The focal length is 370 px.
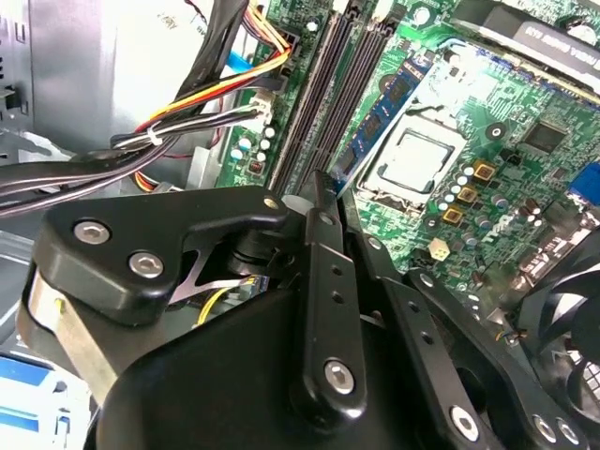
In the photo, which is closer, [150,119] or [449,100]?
[150,119]

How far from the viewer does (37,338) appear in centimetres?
8.2

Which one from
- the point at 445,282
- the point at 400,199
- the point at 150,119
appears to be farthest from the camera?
the point at 445,282

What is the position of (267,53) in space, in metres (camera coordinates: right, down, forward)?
(-0.018, -0.098, 0.215)

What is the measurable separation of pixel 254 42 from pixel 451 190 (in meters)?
0.160

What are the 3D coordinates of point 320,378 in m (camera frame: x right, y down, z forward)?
(0.004, 0.027, 0.064)

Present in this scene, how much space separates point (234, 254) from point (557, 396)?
202 mm

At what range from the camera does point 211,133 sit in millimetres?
258

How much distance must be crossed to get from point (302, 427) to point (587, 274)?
229mm

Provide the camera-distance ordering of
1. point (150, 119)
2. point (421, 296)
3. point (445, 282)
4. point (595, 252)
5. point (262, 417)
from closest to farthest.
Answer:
point (262, 417)
point (421, 296)
point (150, 119)
point (595, 252)
point (445, 282)

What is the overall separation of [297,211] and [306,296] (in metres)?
0.052

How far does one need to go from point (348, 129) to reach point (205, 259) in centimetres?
16.3

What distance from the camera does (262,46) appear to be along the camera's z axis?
21.4cm

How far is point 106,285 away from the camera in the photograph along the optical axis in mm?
68

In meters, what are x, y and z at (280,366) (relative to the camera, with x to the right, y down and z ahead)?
(-0.003, 0.027, 0.071)

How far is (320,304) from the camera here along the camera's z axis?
3.16 inches

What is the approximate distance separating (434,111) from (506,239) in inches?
4.71

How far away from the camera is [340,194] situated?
149 mm

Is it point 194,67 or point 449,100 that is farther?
point 449,100

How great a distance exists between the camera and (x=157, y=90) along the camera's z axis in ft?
0.821

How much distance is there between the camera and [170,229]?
8.6cm

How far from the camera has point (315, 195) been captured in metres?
0.140

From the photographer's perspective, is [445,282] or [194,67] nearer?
[194,67]
